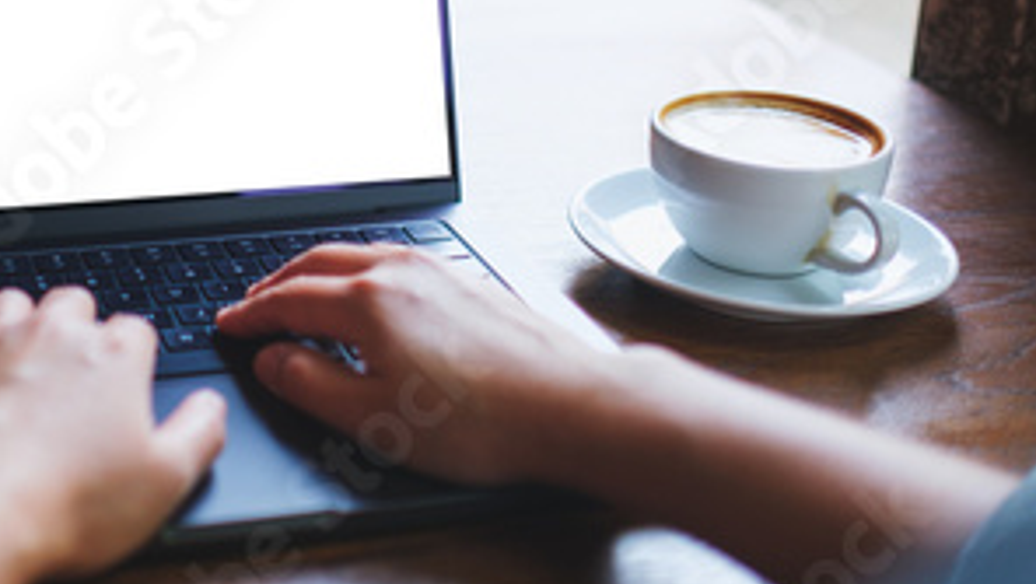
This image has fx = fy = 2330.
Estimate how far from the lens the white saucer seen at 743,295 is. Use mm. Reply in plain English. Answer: The distance between the lens and the white saucer seen at 743,295 is 877 millimeters.
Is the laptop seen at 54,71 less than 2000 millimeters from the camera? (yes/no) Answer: yes
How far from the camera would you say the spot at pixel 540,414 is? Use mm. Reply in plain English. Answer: The depth of the spot at pixel 540,414 is 765 millimeters.
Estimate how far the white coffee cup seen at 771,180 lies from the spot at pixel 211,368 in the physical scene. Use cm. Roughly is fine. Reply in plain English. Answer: The segment joining the spot at pixel 211,368 and the white coffee cup seen at 771,180 has a length of 22 centimeters.
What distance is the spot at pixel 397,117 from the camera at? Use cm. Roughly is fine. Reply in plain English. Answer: The range from the camera to the spot at pixel 397,117 is 95 centimeters.
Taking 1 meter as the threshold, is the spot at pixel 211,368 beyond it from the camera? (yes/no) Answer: no
